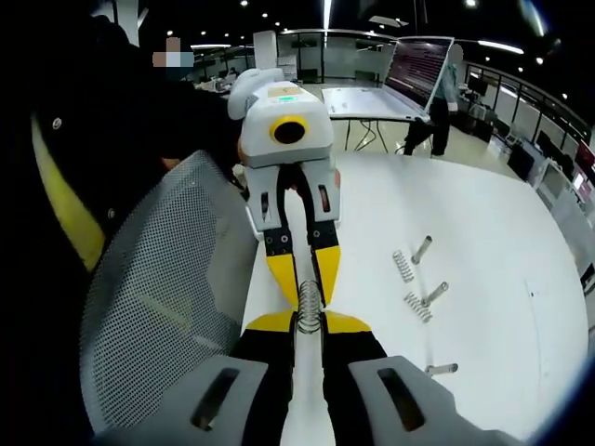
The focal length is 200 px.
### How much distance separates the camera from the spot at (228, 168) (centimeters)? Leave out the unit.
29.9

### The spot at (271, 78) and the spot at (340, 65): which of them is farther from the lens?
spot at (340, 65)

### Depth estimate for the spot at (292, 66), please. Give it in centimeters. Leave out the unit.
429.7

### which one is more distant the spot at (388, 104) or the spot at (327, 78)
spot at (327, 78)

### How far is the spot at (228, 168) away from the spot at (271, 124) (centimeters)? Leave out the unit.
20.5

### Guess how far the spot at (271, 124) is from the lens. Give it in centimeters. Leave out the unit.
12.4

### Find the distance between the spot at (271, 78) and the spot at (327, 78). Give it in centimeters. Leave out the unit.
622.7

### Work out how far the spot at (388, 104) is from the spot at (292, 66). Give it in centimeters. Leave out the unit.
584.0

